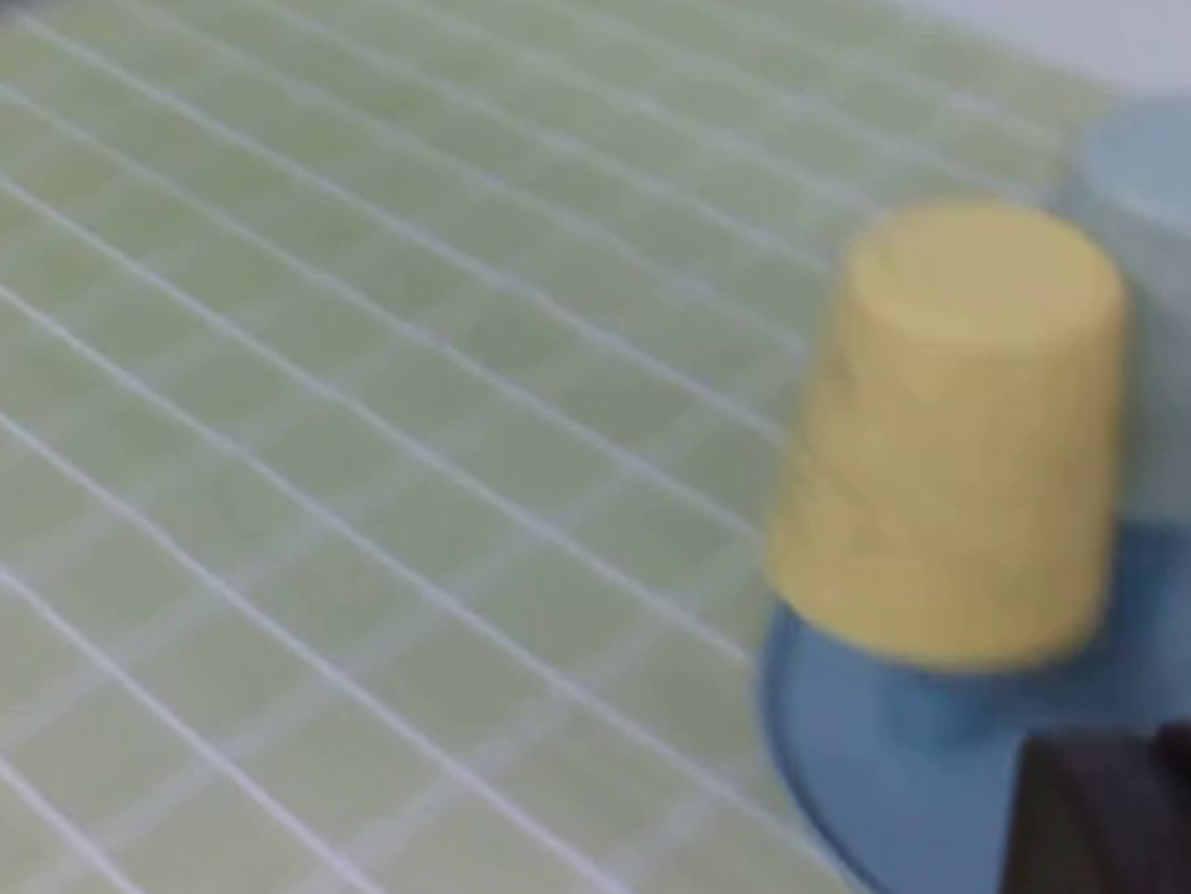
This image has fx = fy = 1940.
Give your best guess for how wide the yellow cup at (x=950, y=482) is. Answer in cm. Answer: 7.0 cm
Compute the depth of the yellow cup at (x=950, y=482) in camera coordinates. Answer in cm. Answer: 41.7 cm
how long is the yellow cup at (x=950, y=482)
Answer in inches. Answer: 4.1 in
